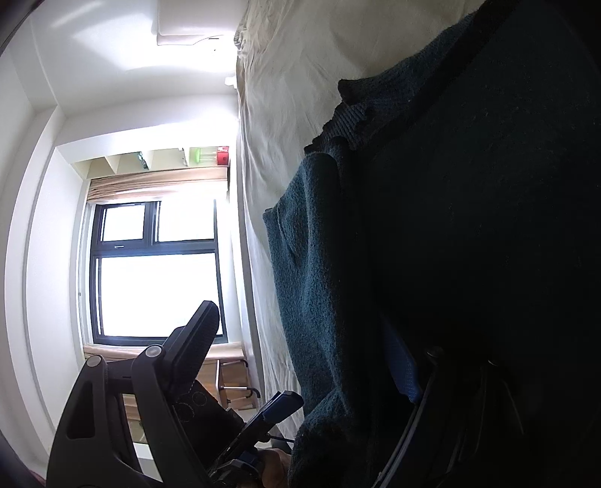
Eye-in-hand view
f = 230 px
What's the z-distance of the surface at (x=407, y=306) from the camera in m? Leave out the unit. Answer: 0.10
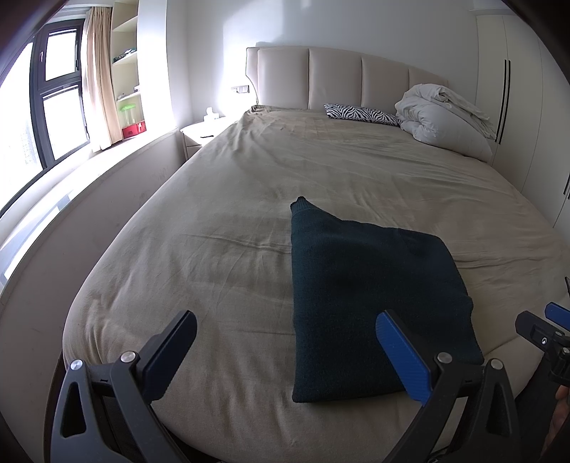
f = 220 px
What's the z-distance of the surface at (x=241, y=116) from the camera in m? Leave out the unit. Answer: 1.16
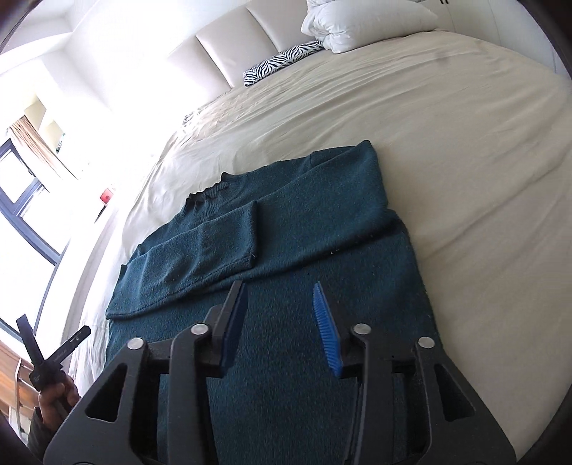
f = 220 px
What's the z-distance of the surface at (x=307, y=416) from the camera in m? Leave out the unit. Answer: 0.11
